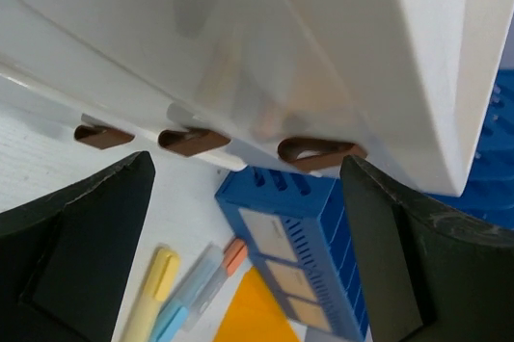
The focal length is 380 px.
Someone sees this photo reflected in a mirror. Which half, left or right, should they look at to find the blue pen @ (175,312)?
right
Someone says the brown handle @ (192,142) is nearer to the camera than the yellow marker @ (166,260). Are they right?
yes
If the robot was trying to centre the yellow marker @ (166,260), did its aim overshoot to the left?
no
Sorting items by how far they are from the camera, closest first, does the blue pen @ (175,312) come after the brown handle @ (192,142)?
yes
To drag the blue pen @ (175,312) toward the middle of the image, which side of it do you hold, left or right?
right
